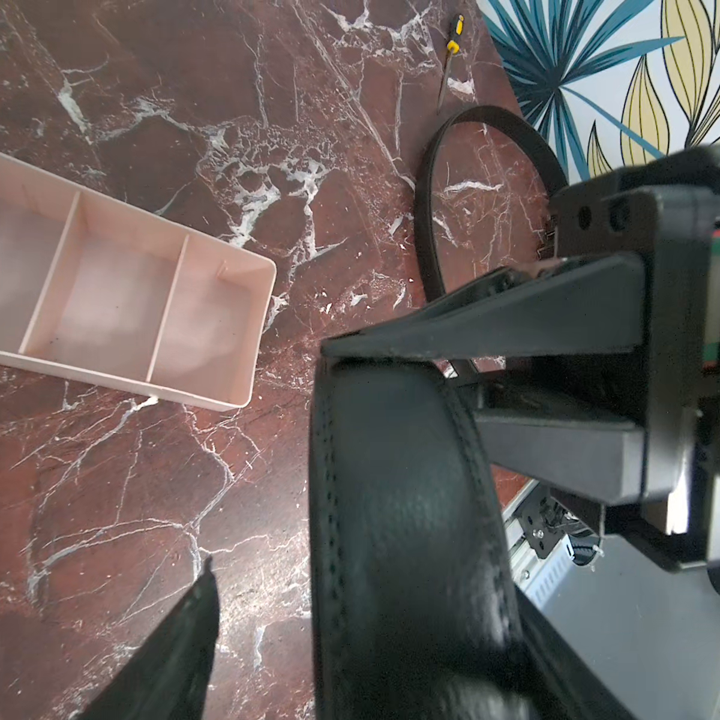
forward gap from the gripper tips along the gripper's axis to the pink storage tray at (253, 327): 11.3 inches
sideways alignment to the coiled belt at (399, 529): 0.4 inches right
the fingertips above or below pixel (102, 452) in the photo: below
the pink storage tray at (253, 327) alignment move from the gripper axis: 3.5 inches left and 2.3 inches down
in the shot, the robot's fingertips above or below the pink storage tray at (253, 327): below
